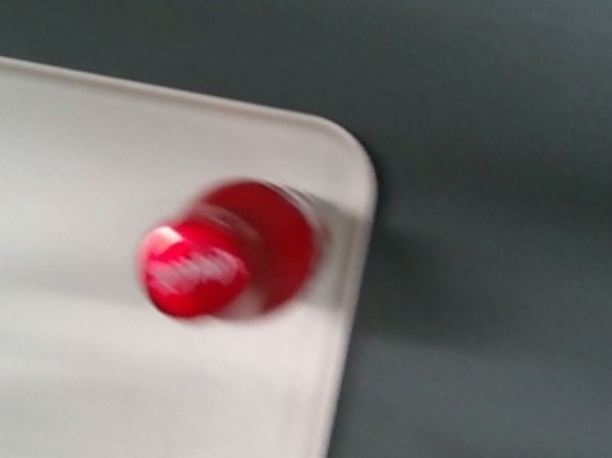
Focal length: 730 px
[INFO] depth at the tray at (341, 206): 14.3 in
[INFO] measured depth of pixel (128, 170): 14.6 in
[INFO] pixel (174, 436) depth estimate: 14.6 in
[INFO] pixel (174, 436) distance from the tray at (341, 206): 5.7 in
